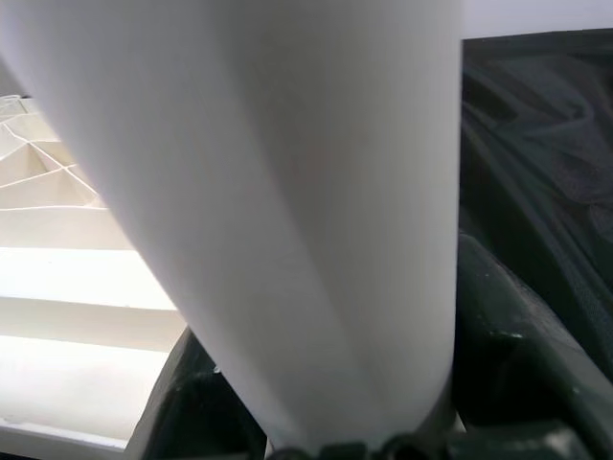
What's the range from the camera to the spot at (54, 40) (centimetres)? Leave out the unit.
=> 4.3
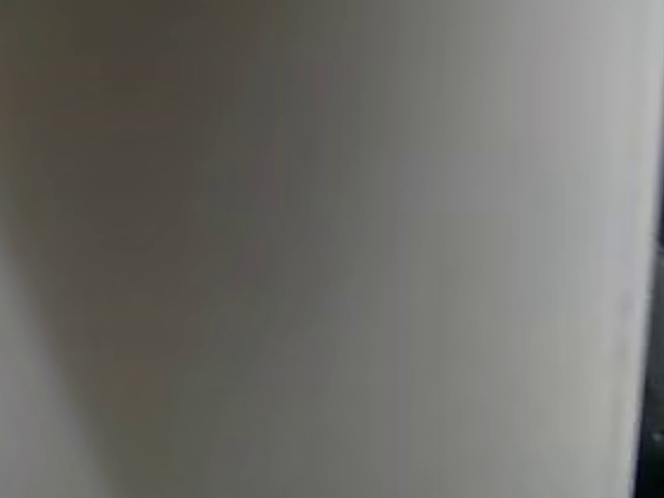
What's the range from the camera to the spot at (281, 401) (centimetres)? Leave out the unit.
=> 5.7
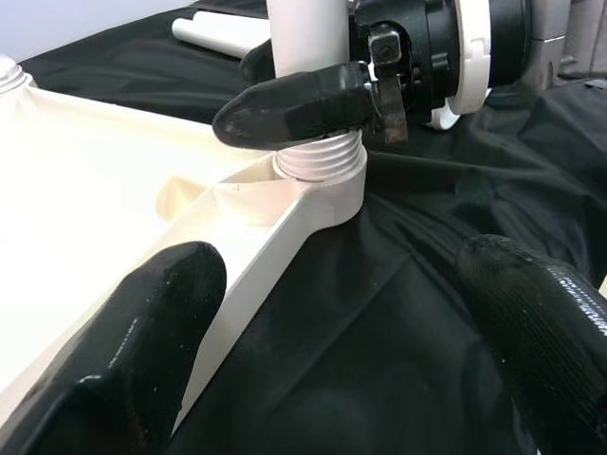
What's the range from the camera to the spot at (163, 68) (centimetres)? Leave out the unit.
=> 40.1
